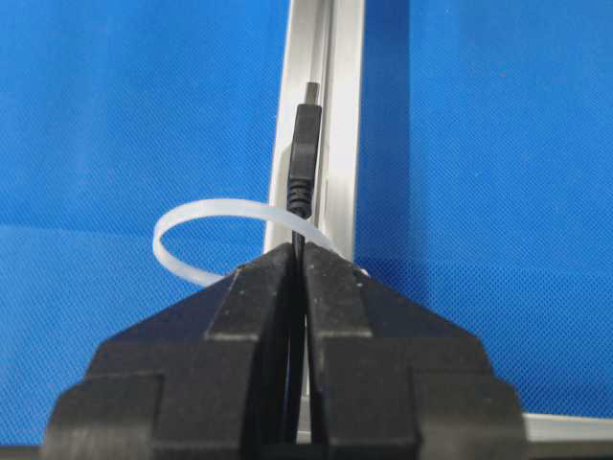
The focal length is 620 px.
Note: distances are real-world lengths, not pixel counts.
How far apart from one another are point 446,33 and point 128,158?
0.502 feet

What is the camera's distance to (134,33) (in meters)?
0.280

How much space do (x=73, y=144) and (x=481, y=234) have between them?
168 mm

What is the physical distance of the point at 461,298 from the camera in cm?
22.9

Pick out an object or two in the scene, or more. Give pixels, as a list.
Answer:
- thin black wire (304, 154)

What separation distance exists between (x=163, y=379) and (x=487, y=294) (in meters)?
0.178

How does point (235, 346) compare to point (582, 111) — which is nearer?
point (235, 346)

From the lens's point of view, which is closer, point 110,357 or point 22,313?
point 110,357

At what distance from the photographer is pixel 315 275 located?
0.394 feet

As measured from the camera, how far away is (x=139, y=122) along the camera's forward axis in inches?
10.24

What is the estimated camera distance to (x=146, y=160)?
0.252 metres

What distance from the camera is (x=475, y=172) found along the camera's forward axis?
0.253 metres

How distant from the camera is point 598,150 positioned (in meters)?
0.258

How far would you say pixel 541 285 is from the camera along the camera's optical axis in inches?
9.12

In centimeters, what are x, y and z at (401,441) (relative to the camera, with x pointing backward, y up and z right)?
(-6.5, -2.1, 1.0)

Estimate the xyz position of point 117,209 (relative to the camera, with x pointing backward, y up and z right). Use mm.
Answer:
(-242, 12, -72)

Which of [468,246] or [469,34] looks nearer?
[468,246]

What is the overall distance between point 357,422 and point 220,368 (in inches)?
0.71
